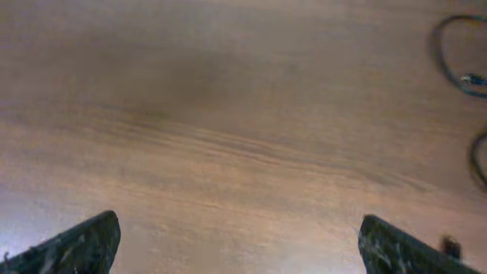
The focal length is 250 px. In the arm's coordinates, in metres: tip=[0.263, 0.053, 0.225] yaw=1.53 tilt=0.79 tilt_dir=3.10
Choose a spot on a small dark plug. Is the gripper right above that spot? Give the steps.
Small dark plug: at (450, 245)
Spot straight below the gripper: (240, 228)
Error right in the image ≈ 0.264 m
Error up in the image ≈ -0.018 m
Image right, in the arm's axes = (cos(yaw), sin(yaw)) = (cos(1.53), sin(1.53)) = (0.041, 0.999)
Image up, in the arm's axes = (-sin(yaw), cos(yaw)) = (-0.999, 0.041)
Move = error right * image right + error up * image up = 0.264 * (0.041, 0.999) + (-0.018) * (-0.999, 0.041) = (0.029, 0.263) m
Goal = tip + move = (0.263, 0.053) + (0.029, 0.263) = (0.292, 0.316) m
Distance to move = sqrt(0.029^2 + 0.263^2) = 0.265 m
Lined up (within 0.02 m)? 0.265 >= 0.02, so no
